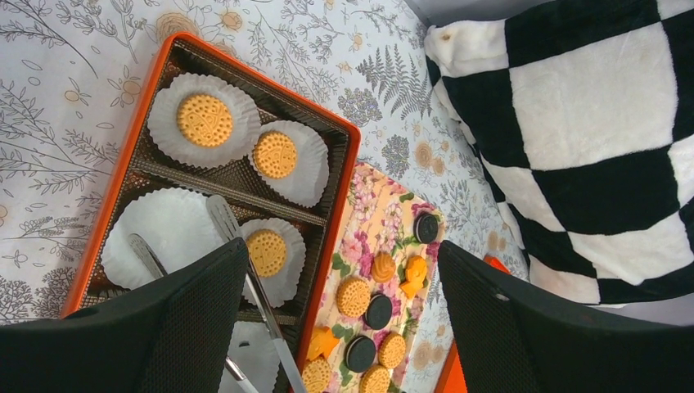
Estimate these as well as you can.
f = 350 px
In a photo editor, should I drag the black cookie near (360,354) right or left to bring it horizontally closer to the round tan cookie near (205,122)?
left
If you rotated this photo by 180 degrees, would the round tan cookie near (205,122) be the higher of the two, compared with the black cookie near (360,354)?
no
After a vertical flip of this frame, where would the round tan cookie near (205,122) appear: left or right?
left
